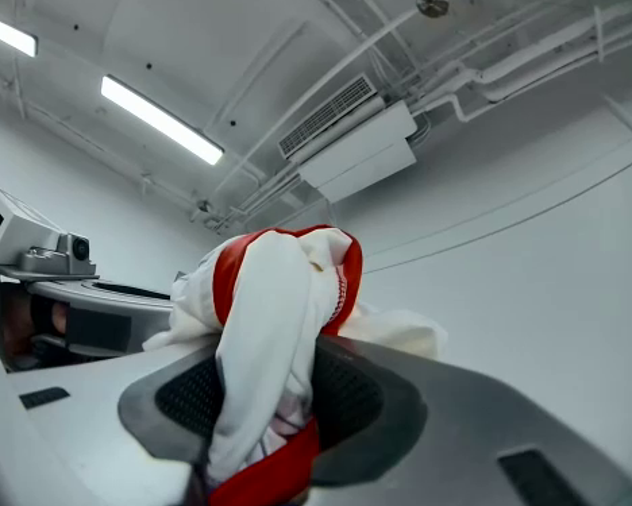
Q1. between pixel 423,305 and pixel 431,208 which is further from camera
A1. pixel 431,208

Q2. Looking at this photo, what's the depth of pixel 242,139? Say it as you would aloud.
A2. one hundred ninety-one centimetres

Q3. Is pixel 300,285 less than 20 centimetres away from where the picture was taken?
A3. yes

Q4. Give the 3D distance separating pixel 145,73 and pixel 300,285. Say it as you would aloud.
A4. two hundred fifty-four centimetres

